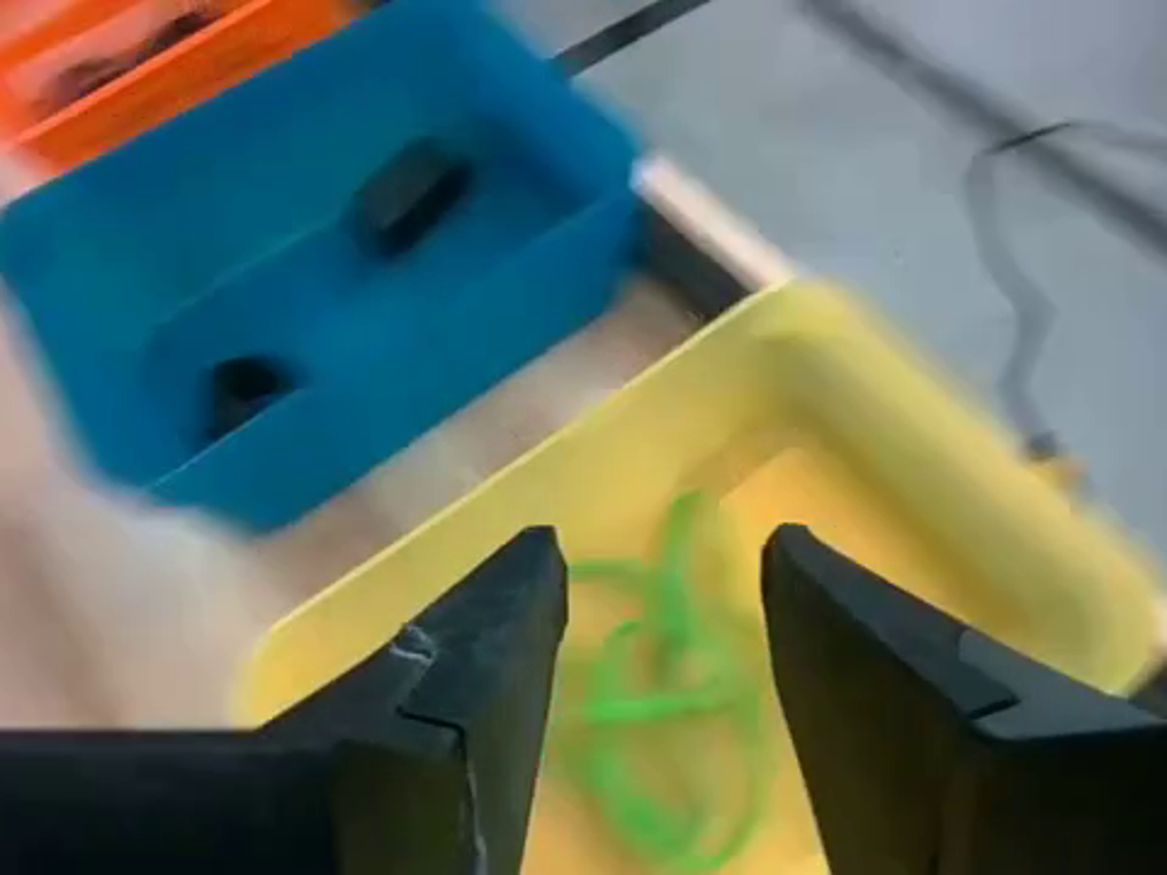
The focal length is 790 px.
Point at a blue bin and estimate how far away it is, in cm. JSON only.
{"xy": [183, 263], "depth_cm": 29.7}
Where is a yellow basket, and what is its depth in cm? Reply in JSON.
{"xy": [788, 416], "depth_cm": 25.9}
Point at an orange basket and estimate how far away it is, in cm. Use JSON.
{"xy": [1, 47], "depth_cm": 33.9}
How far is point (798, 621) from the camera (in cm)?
9.0
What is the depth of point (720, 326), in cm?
21.2
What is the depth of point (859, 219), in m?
1.355
